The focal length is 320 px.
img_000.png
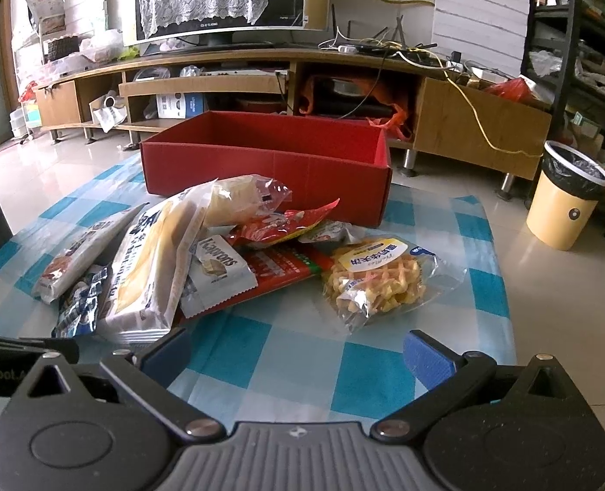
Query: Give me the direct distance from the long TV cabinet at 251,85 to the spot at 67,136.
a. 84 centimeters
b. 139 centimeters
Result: b.
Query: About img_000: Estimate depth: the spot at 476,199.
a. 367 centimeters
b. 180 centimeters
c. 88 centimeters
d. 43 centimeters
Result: d.
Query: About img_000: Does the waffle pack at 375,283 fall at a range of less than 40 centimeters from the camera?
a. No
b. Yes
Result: b.
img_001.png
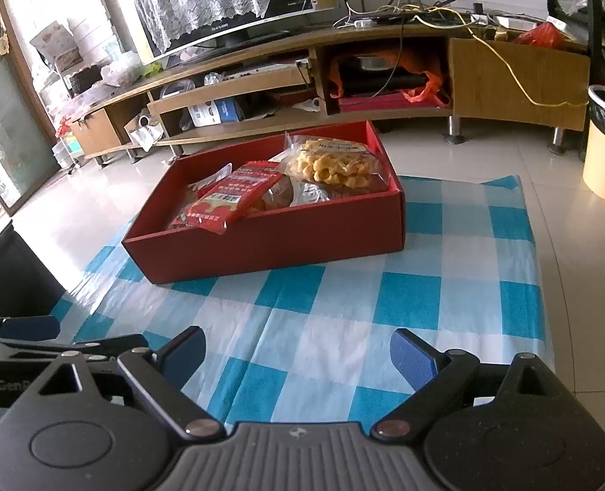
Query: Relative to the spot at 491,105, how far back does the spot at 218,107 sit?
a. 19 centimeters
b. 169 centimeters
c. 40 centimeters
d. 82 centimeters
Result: c.
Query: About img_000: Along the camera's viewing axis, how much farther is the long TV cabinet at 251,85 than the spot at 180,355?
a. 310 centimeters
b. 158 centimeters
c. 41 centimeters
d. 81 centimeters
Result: d.
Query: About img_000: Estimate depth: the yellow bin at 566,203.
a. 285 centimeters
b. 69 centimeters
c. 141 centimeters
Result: b.
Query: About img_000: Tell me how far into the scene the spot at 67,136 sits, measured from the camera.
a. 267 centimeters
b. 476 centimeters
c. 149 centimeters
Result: c.
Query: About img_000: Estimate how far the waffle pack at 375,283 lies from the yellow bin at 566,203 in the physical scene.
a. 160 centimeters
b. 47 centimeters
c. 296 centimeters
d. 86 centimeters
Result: d.
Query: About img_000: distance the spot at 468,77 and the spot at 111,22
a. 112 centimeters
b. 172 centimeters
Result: b.
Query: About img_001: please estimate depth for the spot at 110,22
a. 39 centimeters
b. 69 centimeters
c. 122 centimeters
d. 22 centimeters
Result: c.
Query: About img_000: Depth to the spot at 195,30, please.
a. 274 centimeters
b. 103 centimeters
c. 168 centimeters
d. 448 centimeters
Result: b.
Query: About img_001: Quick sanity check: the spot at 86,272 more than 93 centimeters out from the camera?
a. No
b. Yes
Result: a.
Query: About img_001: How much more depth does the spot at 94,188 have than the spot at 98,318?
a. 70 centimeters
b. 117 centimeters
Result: b.
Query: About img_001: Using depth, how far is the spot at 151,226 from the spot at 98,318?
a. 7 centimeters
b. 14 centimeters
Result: b.
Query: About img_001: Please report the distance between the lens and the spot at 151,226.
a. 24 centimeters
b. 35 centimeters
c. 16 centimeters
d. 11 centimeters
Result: b.
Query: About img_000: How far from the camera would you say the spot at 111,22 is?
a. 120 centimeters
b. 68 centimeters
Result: a.
